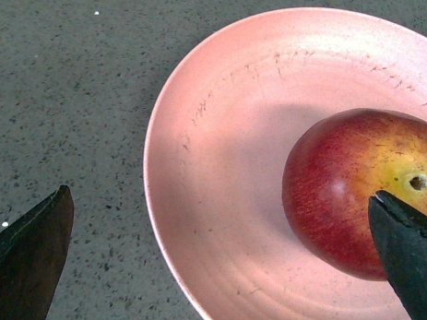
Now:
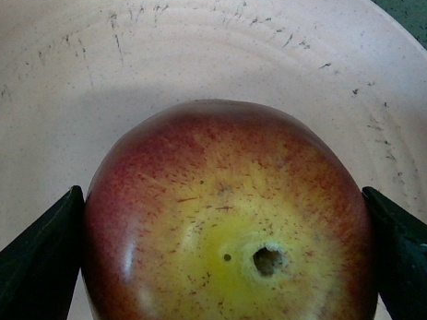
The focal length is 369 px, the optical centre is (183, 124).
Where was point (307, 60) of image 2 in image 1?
[412, 99]
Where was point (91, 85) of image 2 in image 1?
[262, 97]
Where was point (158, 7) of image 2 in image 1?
[307, 53]
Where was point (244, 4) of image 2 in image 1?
[368, 56]
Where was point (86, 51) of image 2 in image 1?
[259, 76]
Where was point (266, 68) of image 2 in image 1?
[381, 101]
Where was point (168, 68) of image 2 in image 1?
[313, 93]
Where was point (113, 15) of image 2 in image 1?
[277, 55]
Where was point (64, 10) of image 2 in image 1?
[249, 48]
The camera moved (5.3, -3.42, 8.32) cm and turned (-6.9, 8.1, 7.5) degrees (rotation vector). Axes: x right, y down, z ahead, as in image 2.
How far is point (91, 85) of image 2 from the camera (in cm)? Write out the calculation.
Same point in image 1: (262, 97)
Lens distortion: small
Corrected for the turn = (262, 97) rotated by (6.9, -8.1, -7.5) degrees = (203, 46)
Disparity in x = 203 - 91 = 112 px
Pixels from centre = 203 - 183 = 20 px
Depth = (focal length × move right - pixels from centre × move ahead) / disparity = (369 × 5.3 - 20 × 8.32) / 112 = (1955.7 - 166.4) / 112 = 1789.3 / 112 = 16.0 cm
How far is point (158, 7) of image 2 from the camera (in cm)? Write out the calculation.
Same point in image 1: (307, 53)
Lens distortion: small
Corrected for the turn = (307, 53) rotated by (6.9, -8.1, -7.5) degrees = (241, -3)
Disparity in x = 241 - 158 = 83 px
Pixels from centre = 241 - 183 = 58 px
Depth = (focal length × move right - pixels from centre × move ahead) / disparity = (369 × 5.3 - 58 × 8.32) / 83 = (1955.7 - 482.56) / 83 = 1473.14 / 83 = 17.7 cm
